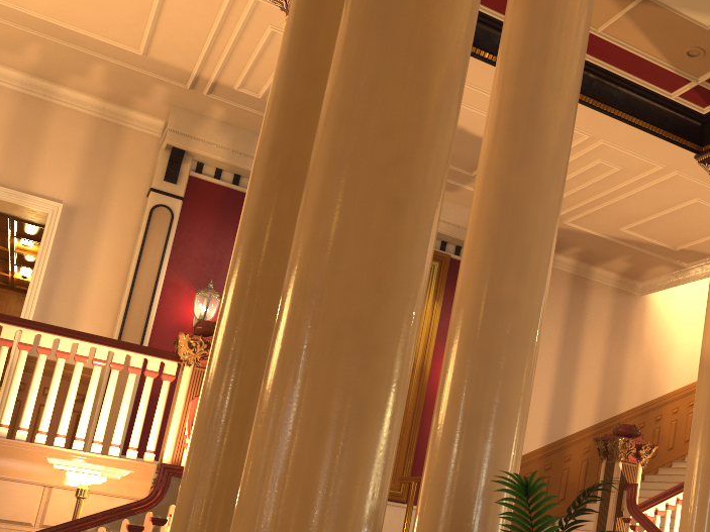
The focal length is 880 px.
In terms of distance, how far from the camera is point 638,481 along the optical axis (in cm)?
838

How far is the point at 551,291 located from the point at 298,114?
10.5 m

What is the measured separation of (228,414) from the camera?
9.03ft

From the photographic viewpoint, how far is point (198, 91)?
10.5 metres

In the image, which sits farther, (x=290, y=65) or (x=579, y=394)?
(x=579, y=394)

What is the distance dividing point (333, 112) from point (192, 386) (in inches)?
206

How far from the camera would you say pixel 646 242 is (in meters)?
12.0

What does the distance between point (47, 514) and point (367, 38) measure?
5519 mm

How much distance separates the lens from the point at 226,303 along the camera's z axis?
292cm

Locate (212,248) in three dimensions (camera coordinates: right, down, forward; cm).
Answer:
(-171, -18, 1120)

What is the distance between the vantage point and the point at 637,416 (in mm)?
13135

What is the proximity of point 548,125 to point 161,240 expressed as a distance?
814cm

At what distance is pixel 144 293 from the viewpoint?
10.7 metres

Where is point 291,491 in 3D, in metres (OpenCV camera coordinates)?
(-0.13, 0.50, 1.93)

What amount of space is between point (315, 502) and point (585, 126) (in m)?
8.02

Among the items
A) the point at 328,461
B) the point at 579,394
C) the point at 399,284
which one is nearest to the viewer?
the point at 328,461

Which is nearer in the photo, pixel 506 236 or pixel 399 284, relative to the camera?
pixel 399 284

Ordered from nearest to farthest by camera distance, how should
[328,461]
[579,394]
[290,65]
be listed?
[328,461], [290,65], [579,394]

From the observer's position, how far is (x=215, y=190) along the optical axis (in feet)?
37.3

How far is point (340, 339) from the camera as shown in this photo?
202 cm

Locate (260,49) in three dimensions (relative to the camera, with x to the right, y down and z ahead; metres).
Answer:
(-0.93, -2.10, 9.25)

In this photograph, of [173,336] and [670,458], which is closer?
[173,336]

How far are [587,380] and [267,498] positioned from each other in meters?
11.7
